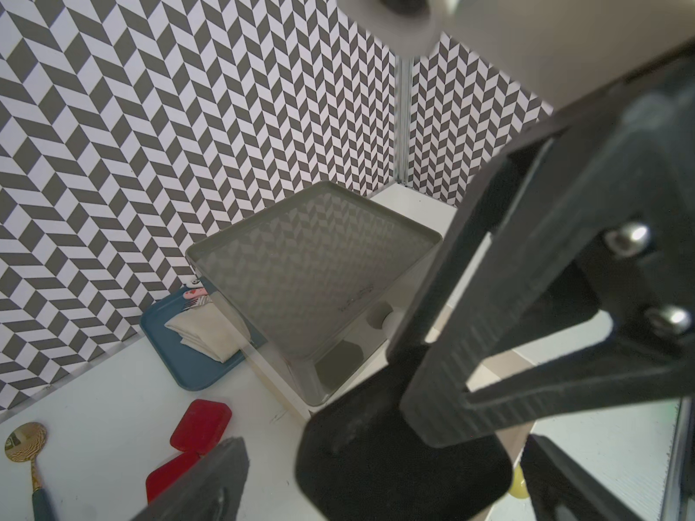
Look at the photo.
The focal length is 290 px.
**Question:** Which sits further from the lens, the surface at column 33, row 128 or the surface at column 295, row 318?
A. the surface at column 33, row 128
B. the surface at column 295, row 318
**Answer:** A

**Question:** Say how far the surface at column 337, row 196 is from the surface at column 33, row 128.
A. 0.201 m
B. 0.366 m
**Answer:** B

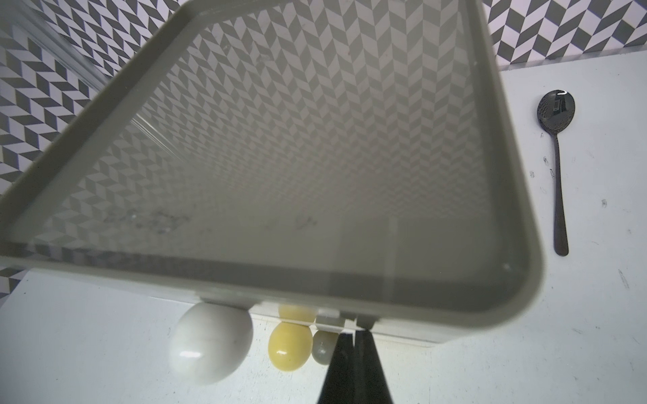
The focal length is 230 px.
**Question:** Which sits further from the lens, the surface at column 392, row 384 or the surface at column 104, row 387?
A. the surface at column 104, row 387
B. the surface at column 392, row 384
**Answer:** A

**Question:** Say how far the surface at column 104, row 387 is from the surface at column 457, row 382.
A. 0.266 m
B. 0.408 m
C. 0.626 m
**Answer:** B

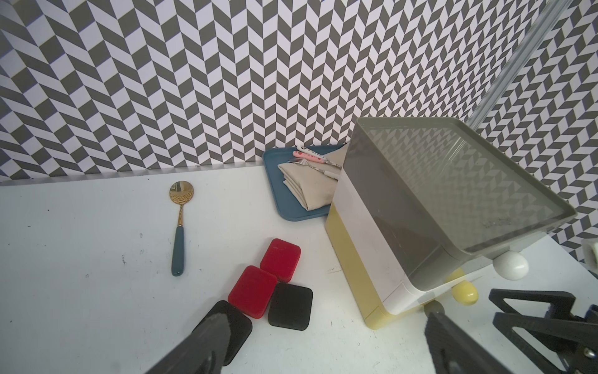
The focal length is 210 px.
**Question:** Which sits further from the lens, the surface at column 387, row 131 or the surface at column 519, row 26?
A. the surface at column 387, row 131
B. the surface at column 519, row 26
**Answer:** B

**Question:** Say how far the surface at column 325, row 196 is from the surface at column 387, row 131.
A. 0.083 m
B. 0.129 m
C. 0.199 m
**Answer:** C

